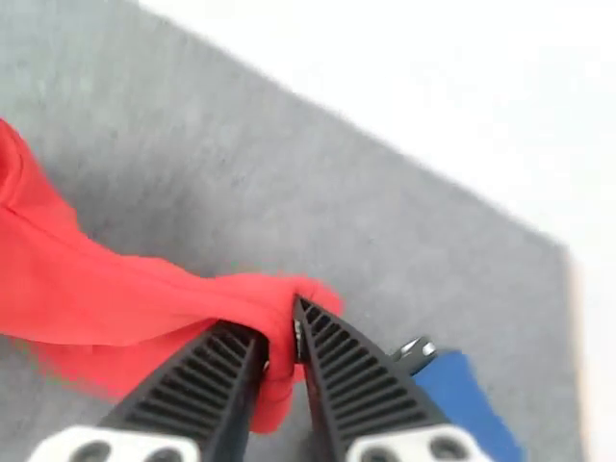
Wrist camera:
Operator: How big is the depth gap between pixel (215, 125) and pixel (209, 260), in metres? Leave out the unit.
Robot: 0.063
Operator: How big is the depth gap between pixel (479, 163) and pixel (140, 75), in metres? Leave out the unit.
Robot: 0.110
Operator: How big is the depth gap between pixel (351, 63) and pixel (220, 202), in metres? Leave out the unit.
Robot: 0.065
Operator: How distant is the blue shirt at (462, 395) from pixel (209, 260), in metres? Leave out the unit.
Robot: 0.261
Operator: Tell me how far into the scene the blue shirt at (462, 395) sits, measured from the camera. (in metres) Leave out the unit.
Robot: 0.399
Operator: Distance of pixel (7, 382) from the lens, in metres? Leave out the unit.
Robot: 0.291
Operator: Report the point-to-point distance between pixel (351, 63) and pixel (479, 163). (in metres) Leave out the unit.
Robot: 0.204
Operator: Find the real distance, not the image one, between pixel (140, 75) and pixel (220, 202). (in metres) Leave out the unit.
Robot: 0.155
